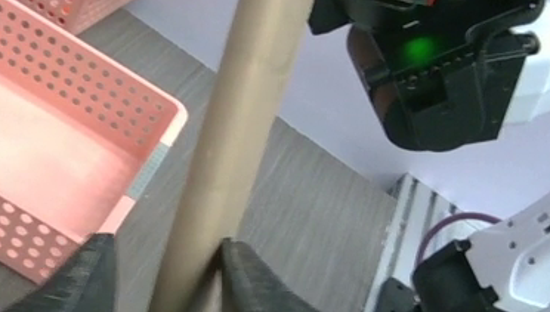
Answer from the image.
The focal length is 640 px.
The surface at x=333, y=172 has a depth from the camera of 31.9 inches.
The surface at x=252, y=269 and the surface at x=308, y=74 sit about 28.9 inches from each other.
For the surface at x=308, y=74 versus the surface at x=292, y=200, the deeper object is the surface at x=308, y=74.
